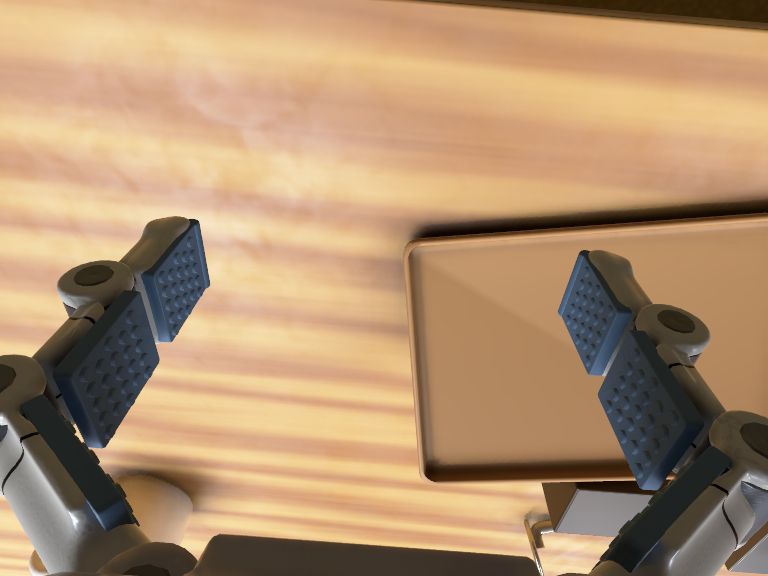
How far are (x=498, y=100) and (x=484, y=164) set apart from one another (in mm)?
36

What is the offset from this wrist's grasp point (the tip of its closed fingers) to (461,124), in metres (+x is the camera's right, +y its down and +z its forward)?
(0.042, -0.084, 0.122)

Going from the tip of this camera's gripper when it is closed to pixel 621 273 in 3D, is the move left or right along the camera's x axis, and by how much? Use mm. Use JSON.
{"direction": "right", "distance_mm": 60}

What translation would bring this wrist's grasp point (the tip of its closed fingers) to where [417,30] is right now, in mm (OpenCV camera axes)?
(16, -122, 96)

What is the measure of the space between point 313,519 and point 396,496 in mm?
103

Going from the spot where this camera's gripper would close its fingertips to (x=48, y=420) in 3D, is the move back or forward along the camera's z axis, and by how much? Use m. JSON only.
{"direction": "back", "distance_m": 0.064}

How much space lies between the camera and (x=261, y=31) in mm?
239

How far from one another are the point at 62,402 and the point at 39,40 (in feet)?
0.80

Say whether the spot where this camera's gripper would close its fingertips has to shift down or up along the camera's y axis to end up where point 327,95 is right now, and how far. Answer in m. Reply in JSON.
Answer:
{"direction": "up", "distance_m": 0.097}

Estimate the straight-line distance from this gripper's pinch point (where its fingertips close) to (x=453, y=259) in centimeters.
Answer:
16.8

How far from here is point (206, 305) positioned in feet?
1.13

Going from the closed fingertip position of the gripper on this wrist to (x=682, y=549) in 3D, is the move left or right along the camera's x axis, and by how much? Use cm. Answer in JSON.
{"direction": "right", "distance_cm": 4.2}

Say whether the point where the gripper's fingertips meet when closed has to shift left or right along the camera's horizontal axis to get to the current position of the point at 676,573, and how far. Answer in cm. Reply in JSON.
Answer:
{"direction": "right", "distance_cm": 4.1}

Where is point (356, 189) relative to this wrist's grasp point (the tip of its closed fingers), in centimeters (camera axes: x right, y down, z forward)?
(-1.8, -5.3, 14.8)

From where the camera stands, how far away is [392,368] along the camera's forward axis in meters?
0.38

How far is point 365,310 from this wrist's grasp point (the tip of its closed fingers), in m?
0.20

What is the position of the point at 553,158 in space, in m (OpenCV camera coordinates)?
(0.097, -0.074, 0.271)

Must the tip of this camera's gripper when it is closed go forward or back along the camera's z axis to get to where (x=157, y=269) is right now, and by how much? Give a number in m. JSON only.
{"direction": "back", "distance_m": 0.028}

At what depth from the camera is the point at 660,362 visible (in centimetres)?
9.7

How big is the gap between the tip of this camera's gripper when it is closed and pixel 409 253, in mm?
155
